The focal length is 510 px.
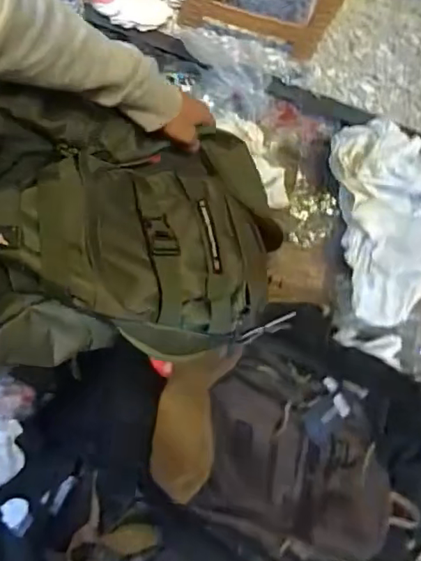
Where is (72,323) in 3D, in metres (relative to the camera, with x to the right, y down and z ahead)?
(-0.141, 0.037, 0.515)

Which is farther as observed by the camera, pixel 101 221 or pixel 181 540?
pixel 181 540

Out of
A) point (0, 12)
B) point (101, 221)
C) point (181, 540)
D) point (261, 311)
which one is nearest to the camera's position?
point (0, 12)

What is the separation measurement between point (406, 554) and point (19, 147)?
1.196 m

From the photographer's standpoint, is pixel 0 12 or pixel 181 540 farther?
pixel 181 540

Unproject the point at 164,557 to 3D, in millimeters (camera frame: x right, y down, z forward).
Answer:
(-110, 498, 1137)

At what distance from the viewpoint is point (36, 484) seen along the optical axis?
50.03 inches

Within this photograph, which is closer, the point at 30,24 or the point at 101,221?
the point at 30,24

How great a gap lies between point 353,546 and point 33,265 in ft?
3.178

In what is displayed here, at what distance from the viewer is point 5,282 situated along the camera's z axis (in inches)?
18.39

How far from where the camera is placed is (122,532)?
115.9cm

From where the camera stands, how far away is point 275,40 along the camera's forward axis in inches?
53.57

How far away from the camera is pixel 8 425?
126.8cm

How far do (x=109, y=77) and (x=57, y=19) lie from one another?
0.086 meters

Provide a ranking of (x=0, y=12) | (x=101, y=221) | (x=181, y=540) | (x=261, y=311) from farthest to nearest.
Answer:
(x=181, y=540) > (x=261, y=311) > (x=101, y=221) > (x=0, y=12)

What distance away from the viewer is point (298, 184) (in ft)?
4.997

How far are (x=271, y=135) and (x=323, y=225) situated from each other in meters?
0.291

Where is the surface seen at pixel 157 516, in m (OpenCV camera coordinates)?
(-0.124, 0.426, 1.124)

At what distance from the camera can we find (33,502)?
1266 mm

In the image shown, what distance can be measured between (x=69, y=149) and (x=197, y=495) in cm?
77.5

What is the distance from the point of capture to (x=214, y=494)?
1103 millimetres

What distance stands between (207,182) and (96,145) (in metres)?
0.143

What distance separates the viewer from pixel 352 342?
5.007 ft
